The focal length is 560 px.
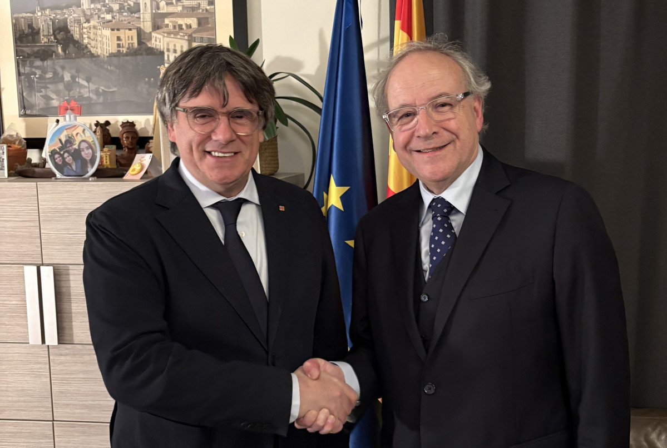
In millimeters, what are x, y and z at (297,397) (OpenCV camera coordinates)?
(-86, 418, 1341)

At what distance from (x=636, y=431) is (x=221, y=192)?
1.83 meters

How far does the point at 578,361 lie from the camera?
4.41 feet

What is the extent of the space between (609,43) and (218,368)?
2.00 meters

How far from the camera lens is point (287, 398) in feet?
4.28

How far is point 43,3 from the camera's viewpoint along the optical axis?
2.63 m

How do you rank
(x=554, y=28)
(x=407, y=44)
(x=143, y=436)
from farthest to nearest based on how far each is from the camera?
(x=554, y=28)
(x=407, y=44)
(x=143, y=436)

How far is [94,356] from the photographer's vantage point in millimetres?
2314

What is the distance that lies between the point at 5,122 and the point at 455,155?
7.60 ft

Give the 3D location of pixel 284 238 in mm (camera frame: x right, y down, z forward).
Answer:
(-131, 39, 1489)

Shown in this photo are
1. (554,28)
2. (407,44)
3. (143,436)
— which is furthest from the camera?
(554,28)

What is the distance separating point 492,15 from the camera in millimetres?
2338

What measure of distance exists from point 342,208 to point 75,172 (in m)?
1.12

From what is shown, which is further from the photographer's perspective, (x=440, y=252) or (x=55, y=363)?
(x=55, y=363)

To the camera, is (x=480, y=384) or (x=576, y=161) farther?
(x=576, y=161)

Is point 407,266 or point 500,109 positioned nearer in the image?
point 407,266

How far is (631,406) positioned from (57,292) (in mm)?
2503

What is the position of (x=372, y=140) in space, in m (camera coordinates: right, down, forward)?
(0.19, -0.39, 2.61)

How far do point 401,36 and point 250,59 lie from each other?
1028 mm

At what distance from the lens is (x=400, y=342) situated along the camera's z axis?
1.45 m

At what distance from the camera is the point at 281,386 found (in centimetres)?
131

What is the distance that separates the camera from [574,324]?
1335 millimetres

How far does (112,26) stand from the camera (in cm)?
263
